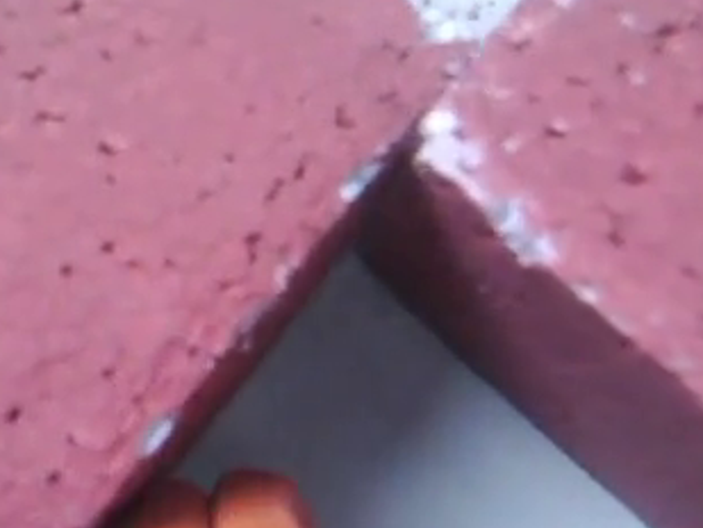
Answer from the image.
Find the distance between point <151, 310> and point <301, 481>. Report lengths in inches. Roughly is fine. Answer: 2
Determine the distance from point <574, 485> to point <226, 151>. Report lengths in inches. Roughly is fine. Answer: 3
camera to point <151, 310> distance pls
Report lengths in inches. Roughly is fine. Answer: 4
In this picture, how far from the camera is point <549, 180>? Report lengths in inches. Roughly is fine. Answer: 4
